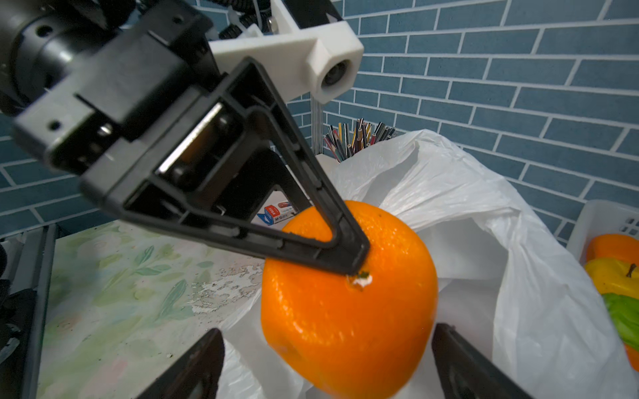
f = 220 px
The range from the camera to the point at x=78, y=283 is 36.3 cm.
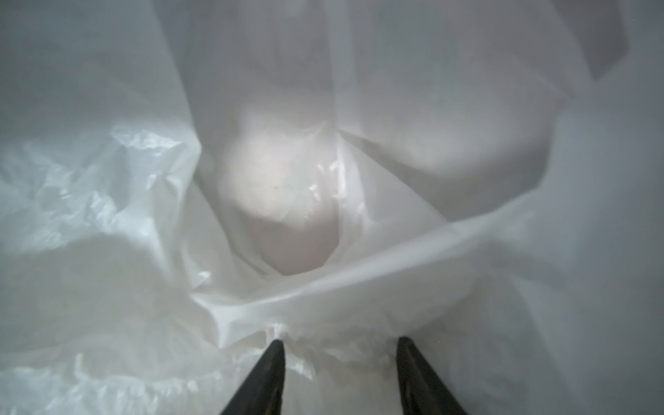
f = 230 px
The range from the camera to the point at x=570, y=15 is 8.2 cm.
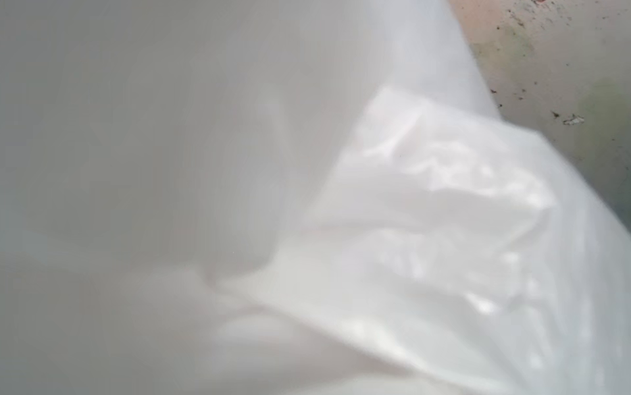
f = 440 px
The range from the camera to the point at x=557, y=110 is 22.7 cm.
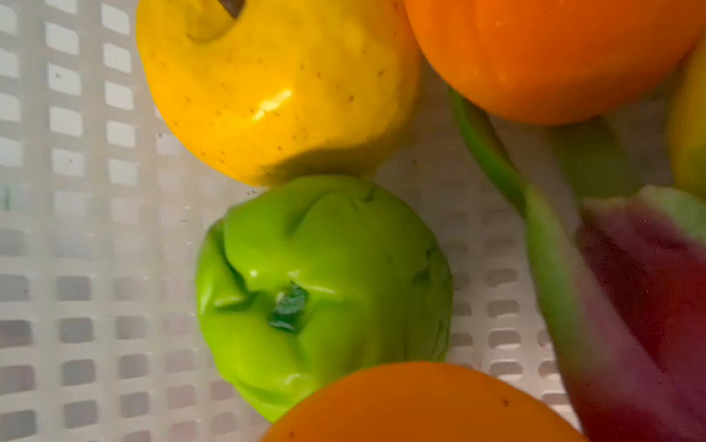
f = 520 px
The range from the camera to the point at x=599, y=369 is 8.8 cm.
